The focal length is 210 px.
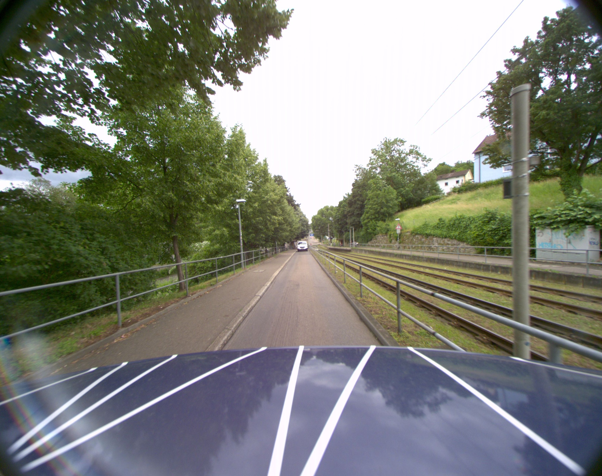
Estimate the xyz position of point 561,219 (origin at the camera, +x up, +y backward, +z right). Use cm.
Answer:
(98, -991, 1212)

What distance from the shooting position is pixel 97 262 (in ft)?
14.6

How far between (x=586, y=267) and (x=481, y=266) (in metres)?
3.36

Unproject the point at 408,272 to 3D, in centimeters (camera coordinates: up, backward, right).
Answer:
(-181, -1173, 592)

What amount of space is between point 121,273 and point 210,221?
916 cm

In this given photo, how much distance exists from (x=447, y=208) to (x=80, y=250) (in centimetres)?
2927

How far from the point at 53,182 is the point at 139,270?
123ft

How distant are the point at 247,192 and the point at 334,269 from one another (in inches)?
307

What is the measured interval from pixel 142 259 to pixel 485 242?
61.1 ft

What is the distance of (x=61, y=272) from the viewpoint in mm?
3801

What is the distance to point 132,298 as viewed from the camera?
4.67 metres

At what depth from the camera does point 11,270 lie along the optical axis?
3.47m

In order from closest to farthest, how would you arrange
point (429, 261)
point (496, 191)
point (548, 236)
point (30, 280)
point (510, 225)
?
point (30, 280), point (548, 236), point (510, 225), point (429, 261), point (496, 191)

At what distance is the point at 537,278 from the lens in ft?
27.9

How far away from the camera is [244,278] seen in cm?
956

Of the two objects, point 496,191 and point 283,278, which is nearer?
point 283,278

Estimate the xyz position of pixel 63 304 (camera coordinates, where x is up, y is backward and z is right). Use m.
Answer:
(-1.22, -4.03, -4.55)

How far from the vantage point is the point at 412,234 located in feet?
80.8

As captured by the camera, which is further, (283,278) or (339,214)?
(339,214)

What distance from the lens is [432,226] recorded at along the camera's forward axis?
20.7 meters

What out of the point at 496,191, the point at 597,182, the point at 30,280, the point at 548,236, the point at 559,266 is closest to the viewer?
the point at 30,280

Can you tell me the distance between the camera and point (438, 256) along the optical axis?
15.1 meters

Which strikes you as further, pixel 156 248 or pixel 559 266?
pixel 559 266
